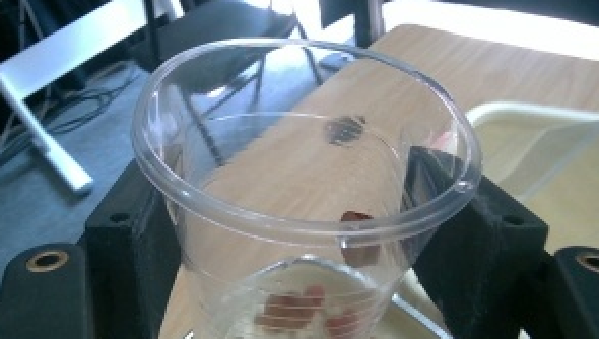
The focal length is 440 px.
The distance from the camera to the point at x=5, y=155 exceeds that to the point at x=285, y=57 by 1595 millimetres.
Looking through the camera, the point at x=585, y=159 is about 289 millimetres away.
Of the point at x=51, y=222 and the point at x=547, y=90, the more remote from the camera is the point at x=51, y=222.
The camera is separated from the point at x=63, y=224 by 1372 millimetres.
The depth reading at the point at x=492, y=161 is 304 millimetres.
